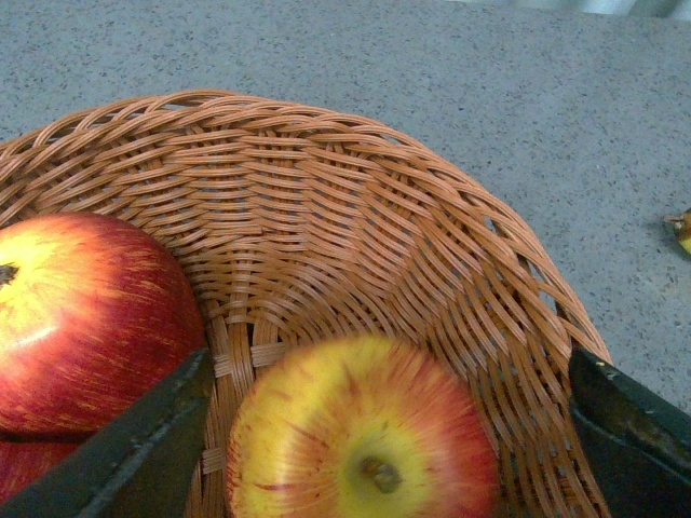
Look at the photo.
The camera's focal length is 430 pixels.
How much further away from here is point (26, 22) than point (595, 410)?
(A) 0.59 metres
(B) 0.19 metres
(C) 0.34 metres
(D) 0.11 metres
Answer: (B) 0.19 metres
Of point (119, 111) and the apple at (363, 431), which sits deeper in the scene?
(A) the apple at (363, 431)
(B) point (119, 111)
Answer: (B) point (119, 111)
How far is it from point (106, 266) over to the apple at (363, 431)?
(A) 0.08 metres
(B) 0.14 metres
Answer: (A) 0.08 metres
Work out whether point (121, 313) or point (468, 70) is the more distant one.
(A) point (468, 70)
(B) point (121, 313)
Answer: (A) point (468, 70)
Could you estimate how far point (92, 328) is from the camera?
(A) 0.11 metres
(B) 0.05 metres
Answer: (A) 0.11 metres
